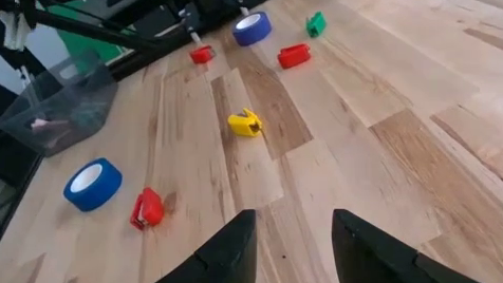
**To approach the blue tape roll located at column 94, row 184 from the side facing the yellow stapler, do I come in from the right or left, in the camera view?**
right

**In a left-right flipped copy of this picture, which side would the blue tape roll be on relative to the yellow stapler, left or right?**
right

